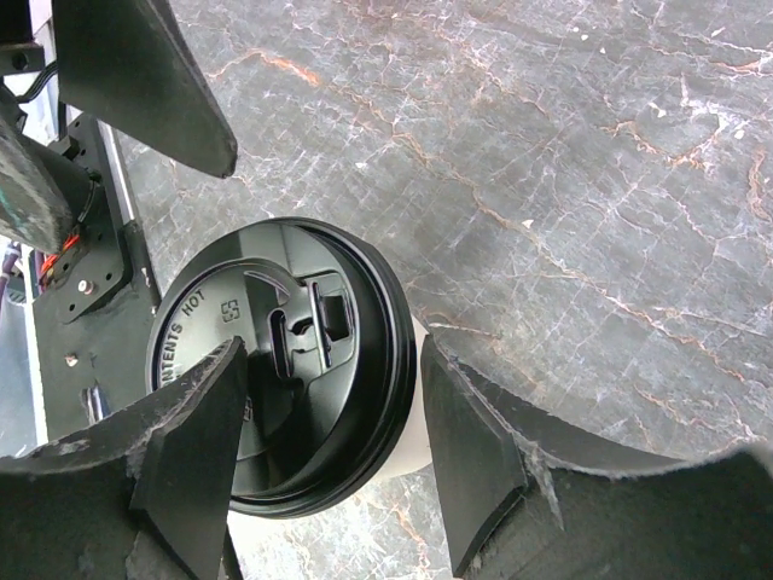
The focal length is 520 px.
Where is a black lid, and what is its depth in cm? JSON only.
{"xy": [288, 286], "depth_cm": 15.1}
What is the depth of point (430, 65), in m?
0.31
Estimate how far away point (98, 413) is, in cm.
34.3
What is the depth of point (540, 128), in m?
0.26
